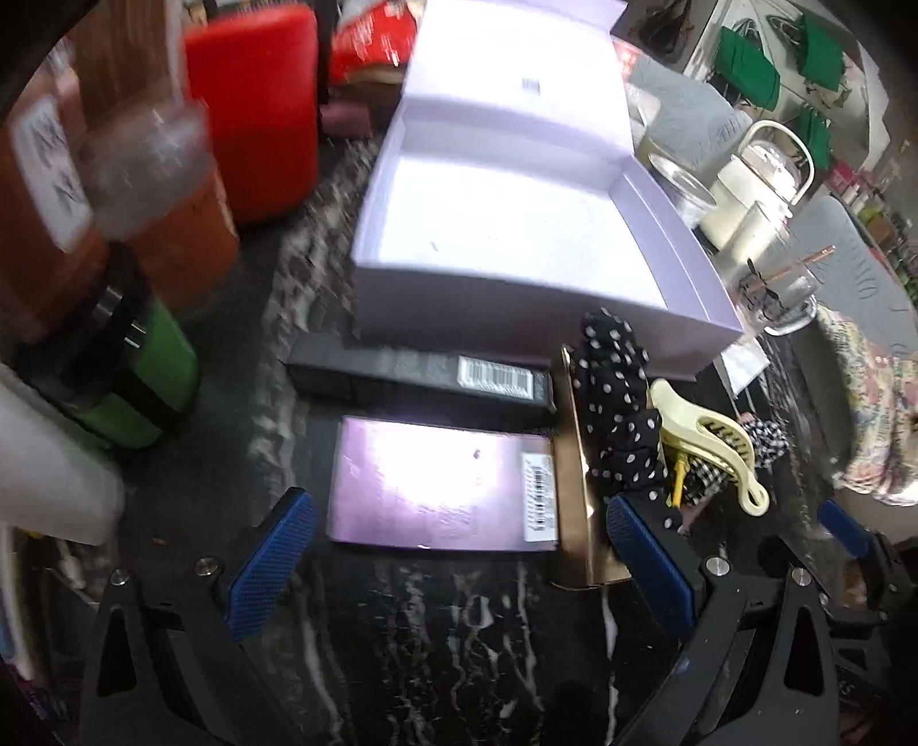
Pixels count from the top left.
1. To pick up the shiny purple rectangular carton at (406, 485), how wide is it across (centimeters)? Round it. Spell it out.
Five centimetres
